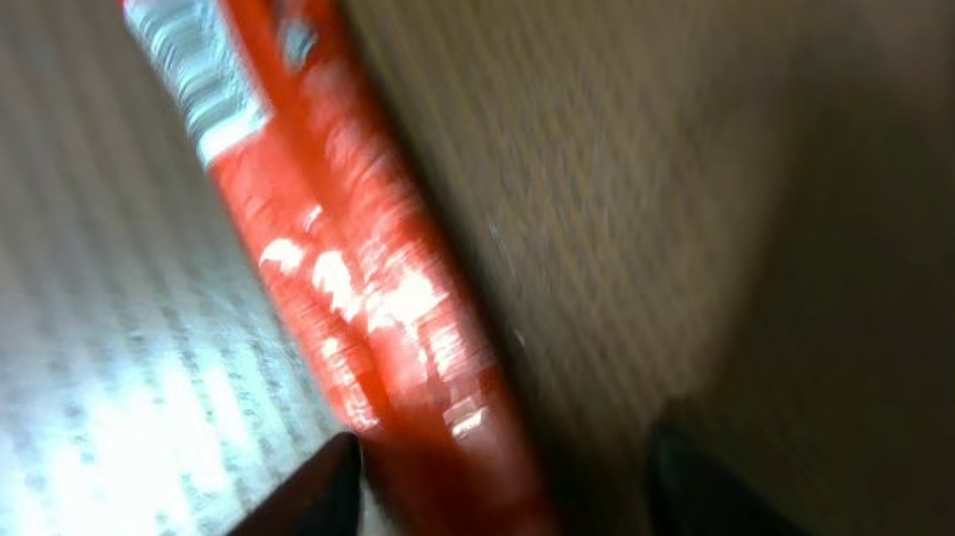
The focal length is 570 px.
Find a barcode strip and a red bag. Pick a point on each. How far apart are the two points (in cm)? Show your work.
Barcode strip: at (174, 11), depth: about 9.5 cm
Red bag: at (231, 19), depth: about 9.4 cm
Gap across the image: about 1.1 cm
Depth gap = 9.5 - 9.4 = 0.1 cm
Straight-line distance = sqrt(gap across the image^2 + depth gap^2) = sqrt(1.1^2 + 0.1^2) = 1.1 cm
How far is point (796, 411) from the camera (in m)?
0.105
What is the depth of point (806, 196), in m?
0.105
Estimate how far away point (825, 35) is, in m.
0.105
